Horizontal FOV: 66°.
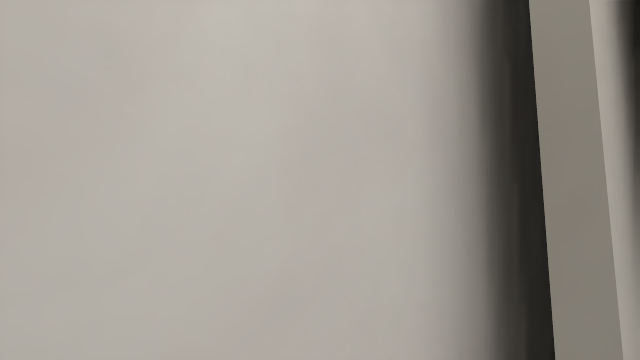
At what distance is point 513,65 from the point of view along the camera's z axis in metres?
0.578

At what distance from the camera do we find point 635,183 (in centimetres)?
44.2

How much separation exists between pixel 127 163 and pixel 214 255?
2.76 inches

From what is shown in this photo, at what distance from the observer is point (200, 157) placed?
0.281 meters

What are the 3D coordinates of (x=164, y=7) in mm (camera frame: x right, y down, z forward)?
(-88, -97, 277)

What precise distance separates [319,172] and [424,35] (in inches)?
7.73

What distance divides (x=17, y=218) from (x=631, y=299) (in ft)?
1.416

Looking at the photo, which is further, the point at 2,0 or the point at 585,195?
the point at 585,195

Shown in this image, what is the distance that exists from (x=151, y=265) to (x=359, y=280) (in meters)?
0.158

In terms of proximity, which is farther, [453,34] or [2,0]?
[453,34]

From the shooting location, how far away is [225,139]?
29.4 cm

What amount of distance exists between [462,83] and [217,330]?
0.346 m

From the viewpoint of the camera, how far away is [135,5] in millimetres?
266

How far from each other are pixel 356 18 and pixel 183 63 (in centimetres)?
16.6

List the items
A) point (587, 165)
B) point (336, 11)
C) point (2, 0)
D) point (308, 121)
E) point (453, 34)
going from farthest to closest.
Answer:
point (453, 34), point (587, 165), point (336, 11), point (308, 121), point (2, 0)

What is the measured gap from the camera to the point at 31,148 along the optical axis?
0.732 feet

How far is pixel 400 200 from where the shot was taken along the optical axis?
0.402 m

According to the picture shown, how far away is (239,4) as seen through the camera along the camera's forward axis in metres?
0.314

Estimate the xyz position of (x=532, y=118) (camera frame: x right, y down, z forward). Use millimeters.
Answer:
(258, -75, 596)

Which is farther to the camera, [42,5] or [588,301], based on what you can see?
[588,301]

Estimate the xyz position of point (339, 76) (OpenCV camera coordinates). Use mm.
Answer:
(15, -78, 370)

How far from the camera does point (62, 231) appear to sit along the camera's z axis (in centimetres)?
22.8

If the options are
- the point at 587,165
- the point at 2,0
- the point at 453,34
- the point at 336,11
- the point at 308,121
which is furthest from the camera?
the point at 453,34
